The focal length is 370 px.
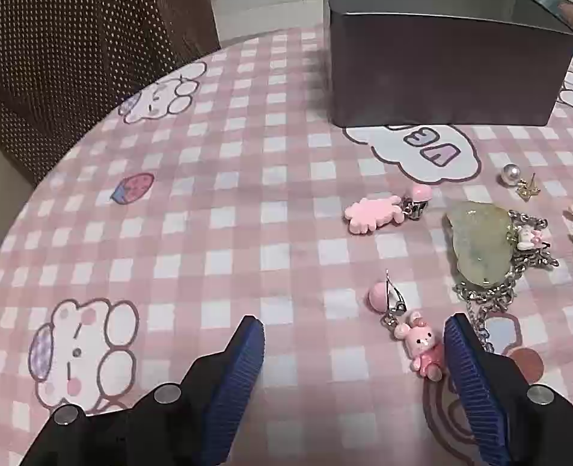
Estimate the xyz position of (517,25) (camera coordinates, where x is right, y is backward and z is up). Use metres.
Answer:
(0.113, -0.142, 0.108)

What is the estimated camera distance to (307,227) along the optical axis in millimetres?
164

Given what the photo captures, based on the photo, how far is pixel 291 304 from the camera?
143 millimetres

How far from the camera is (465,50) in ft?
0.521

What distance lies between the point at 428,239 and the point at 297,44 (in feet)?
0.686

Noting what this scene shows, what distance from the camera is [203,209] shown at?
0.179 meters

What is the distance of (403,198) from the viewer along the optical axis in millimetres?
166

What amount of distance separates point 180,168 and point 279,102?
0.250 feet

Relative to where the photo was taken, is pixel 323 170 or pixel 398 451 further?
pixel 323 170

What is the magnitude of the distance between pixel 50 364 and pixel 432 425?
15.9 cm

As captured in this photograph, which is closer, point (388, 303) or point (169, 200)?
point (388, 303)

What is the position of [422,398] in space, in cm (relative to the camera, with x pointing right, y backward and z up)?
(4.5, -11.3, -5.7)

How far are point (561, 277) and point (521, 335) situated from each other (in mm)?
37

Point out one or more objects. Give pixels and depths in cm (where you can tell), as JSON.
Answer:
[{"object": "desk", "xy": [175, 211], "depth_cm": 18.0}, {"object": "pink bunny charm", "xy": [423, 348], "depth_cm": 12.4}, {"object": "chain necklace", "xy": [483, 250]}, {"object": "grey tin", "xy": [440, 58], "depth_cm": 16.4}]

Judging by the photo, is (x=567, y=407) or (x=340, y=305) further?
(x=340, y=305)

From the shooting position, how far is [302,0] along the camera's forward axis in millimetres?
1244

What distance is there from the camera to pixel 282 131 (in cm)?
20.9

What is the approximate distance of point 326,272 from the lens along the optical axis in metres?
0.149
